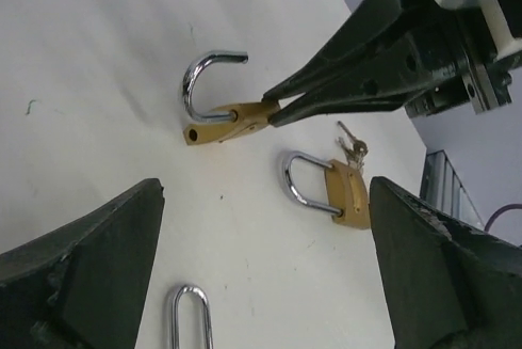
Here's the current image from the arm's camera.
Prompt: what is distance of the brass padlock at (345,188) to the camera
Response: about 14.0 inches

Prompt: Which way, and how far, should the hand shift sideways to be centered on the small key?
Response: 3.5 inches to the right

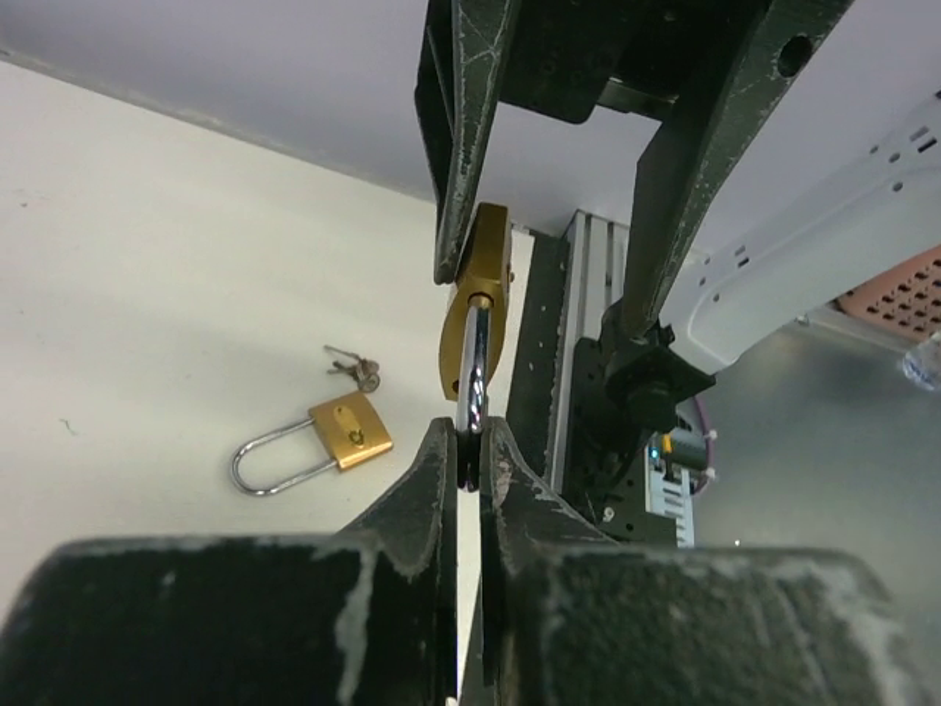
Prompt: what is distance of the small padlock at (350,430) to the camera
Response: about 17.1 inches

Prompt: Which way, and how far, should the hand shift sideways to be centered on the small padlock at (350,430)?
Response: 3.7 inches to the left

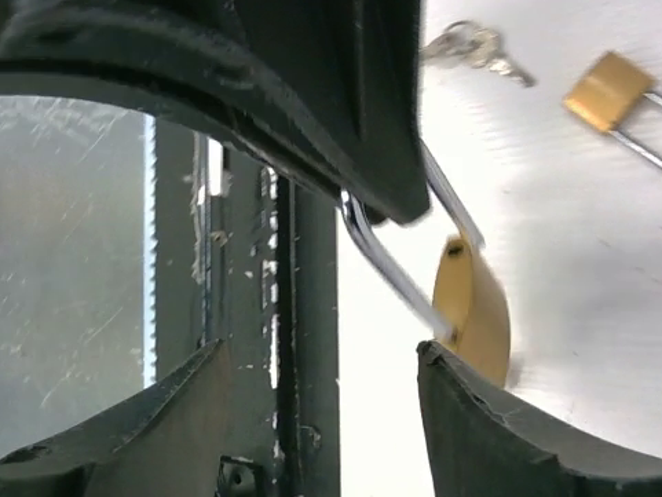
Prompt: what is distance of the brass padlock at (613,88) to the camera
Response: about 9.5 inches

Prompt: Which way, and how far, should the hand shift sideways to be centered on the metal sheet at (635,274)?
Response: 5.6 inches to the right

